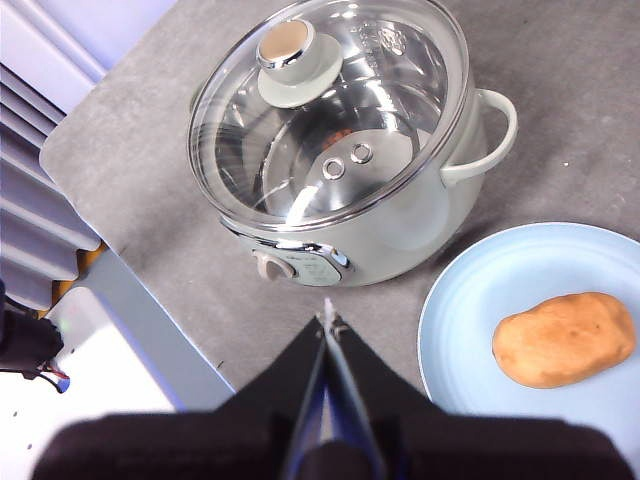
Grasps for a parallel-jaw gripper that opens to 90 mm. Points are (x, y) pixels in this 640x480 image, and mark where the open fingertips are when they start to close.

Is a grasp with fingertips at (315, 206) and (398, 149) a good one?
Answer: Yes

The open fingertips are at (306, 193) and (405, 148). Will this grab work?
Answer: Yes

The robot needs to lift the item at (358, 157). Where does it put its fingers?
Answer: [[317, 205], [396, 150]]

